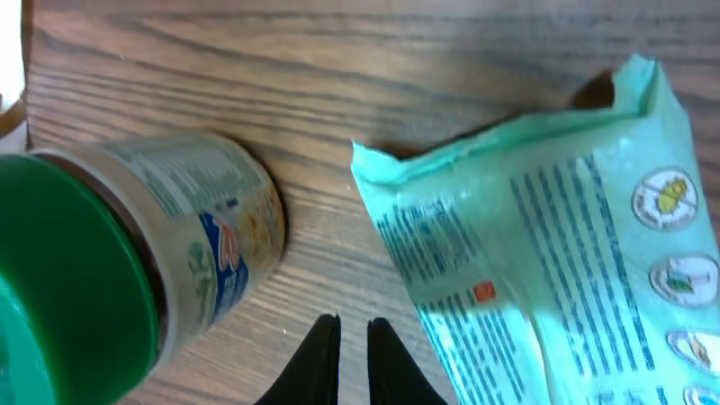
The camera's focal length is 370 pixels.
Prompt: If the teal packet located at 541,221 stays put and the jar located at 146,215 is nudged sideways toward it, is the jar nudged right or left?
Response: right

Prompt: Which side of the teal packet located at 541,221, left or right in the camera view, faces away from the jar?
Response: right

